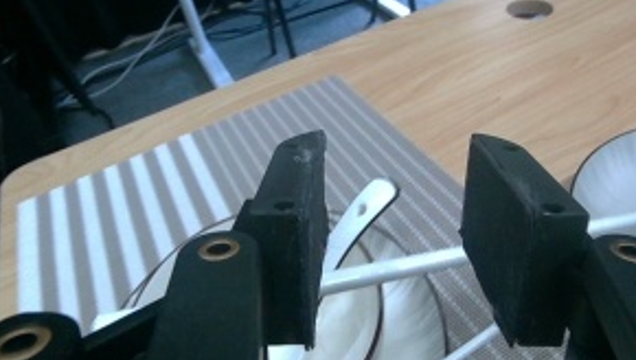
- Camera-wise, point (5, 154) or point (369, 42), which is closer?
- point (369, 42)
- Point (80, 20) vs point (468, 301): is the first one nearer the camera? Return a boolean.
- false
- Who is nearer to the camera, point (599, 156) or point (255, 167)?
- point (599, 156)
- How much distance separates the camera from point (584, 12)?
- 479 mm
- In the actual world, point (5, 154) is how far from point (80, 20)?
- 904 mm
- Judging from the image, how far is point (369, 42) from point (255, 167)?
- 210 mm
